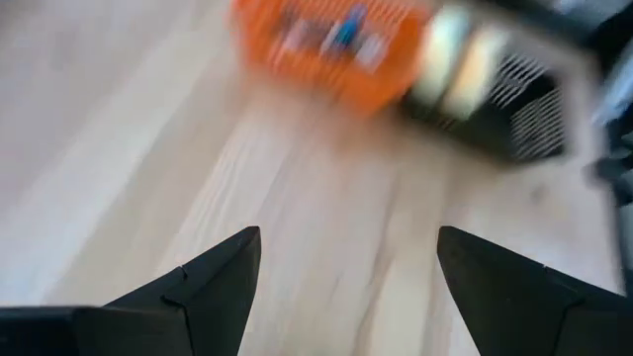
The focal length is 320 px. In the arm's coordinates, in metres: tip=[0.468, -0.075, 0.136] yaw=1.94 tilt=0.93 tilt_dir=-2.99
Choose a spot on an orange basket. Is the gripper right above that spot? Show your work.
Orange basket: at (366, 88)
Where the gripper would land: (280, 306)
Offset right in the image ≈ 0.055 m
Offset up in the image ≈ 0.172 m
Image right, in the arm's axes = (cos(yaw), sin(yaw)) = (cos(1.94), sin(1.94)) = (-0.361, 0.933)
Image up, in the arm's axes = (-sin(yaw), cos(yaw)) = (-0.933, -0.361)
Move = offset right × image right + offset up × image up = 0.055 × (-0.361, 0.933) + 0.172 × (-0.933, -0.361) = (-0.180, -0.011) m
Target = tip + move = (0.468, -0.075) + (-0.180, -0.011) = (0.288, -0.086) m
Length of the move = √((-0.180)² + (-0.011)²) = 0.180 m
Lined up (within 0.02 m)? 0.180 ≥ 0.02, so no
